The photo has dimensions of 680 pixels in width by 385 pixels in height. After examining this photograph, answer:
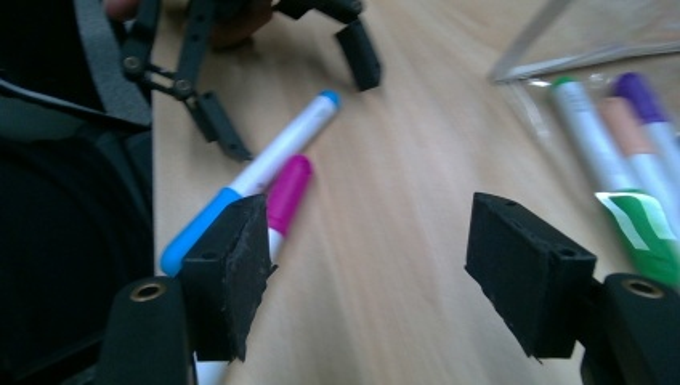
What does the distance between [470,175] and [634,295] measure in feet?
0.463

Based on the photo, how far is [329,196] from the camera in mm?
188

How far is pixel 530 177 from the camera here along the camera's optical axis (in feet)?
0.652

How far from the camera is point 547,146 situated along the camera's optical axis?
0.692 ft

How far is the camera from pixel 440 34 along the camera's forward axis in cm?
27.0

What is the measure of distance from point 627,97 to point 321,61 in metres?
0.199

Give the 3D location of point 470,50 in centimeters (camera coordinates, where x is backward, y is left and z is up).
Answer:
(-26.0, -9.8, 10.6)

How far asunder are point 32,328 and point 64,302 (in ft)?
0.046

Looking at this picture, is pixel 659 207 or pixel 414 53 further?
pixel 414 53

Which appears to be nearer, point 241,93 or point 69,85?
point 241,93

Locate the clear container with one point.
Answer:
(616, 151)

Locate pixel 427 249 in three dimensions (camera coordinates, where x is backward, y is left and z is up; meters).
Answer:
(-0.173, -0.044, -0.028)

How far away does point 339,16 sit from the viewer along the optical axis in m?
0.212

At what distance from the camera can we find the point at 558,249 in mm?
69

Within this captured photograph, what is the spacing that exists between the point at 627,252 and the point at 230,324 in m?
0.197

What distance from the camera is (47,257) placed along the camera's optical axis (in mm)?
170

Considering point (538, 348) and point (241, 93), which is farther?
point (241, 93)

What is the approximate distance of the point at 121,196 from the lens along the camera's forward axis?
223 millimetres
